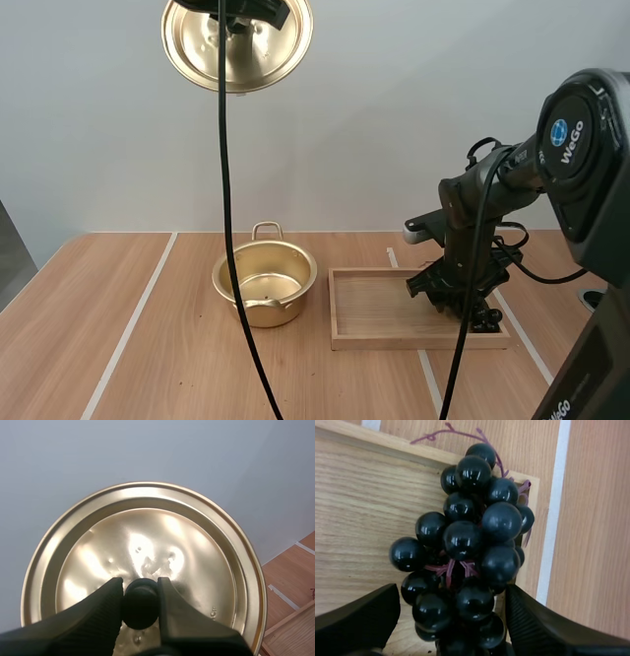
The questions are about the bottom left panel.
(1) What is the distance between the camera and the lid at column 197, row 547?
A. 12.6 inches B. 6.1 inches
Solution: B
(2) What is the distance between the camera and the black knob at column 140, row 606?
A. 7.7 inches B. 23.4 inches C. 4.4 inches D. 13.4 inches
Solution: C
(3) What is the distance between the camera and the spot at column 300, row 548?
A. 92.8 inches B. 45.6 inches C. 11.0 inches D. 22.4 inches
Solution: D
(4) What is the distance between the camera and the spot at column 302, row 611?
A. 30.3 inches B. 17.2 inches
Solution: B
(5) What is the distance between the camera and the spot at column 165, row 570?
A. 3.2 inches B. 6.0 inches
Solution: B
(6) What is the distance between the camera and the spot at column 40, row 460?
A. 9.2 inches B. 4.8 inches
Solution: A
